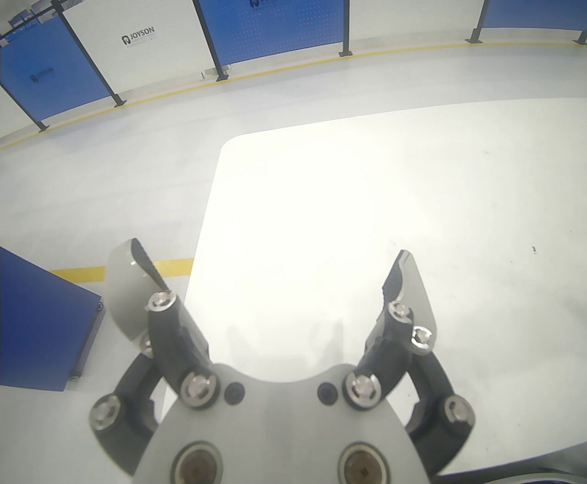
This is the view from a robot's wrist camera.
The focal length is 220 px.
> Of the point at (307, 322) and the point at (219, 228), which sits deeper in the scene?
The point at (219, 228), by depth.
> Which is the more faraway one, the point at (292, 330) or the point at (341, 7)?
The point at (341, 7) is further.
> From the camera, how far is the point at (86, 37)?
Approximately 223.3 cm.
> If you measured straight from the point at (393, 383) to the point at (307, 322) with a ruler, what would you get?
I get 20.6 cm.
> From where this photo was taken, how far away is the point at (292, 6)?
It's about 205.8 cm away.
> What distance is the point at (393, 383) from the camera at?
6.8 cm.
